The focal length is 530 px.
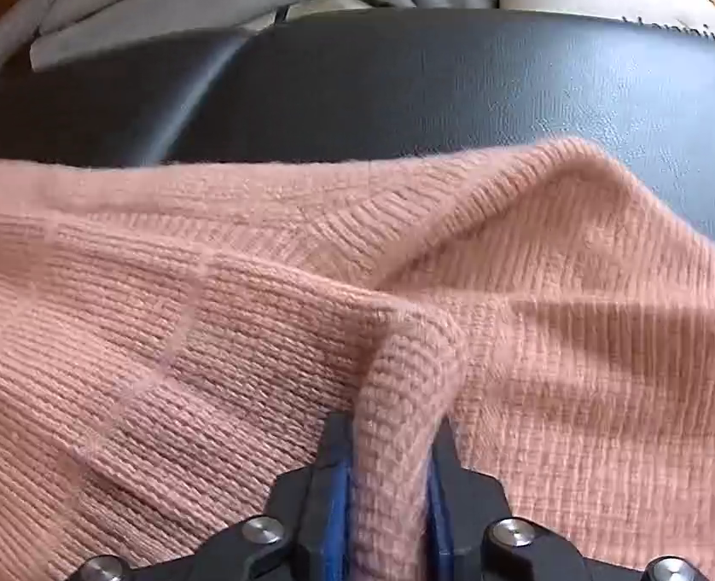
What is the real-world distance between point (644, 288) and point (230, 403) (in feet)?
0.40

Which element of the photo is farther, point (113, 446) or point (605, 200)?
point (605, 200)

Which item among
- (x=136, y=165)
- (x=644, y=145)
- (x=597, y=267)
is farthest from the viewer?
(x=136, y=165)

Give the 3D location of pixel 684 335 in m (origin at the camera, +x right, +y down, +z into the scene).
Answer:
(0.086, 0.012, 0.120)

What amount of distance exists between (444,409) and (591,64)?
0.22 metres

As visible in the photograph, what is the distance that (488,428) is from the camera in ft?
0.41

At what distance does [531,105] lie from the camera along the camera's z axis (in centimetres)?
22.9

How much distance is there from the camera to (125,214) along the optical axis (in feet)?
0.59

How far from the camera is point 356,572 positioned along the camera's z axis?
0.09 meters

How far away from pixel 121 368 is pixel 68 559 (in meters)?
0.06

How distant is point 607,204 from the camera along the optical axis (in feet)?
0.52

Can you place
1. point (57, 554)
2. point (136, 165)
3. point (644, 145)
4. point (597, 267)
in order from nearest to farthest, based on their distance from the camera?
point (57, 554) < point (597, 267) < point (644, 145) < point (136, 165)

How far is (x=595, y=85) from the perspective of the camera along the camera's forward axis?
23.1cm

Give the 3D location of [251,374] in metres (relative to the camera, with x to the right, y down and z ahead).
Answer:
(-0.028, 0.022, 0.135)

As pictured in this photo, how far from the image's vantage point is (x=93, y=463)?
0.395 ft

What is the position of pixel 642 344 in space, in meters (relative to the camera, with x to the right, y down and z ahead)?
(0.075, 0.014, 0.125)

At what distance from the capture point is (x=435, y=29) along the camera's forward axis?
28.6 centimetres

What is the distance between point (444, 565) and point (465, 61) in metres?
0.25

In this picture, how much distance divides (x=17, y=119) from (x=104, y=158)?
0.17 m

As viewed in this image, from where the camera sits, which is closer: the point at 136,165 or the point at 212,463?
the point at 212,463

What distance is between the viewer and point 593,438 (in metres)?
0.12

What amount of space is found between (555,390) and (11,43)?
2.729ft

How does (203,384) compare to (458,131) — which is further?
(458,131)
